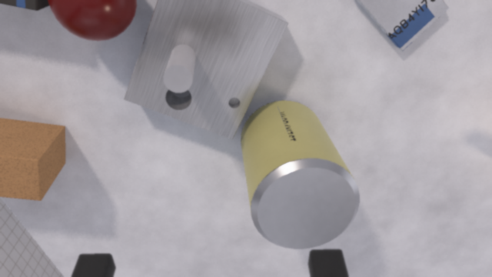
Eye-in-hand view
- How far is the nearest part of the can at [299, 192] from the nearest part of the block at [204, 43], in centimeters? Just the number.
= 1
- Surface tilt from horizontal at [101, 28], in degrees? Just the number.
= 39
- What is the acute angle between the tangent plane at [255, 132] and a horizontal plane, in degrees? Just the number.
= 90
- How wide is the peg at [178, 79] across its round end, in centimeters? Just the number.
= 2
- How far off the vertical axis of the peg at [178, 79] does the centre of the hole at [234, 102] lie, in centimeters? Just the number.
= 5
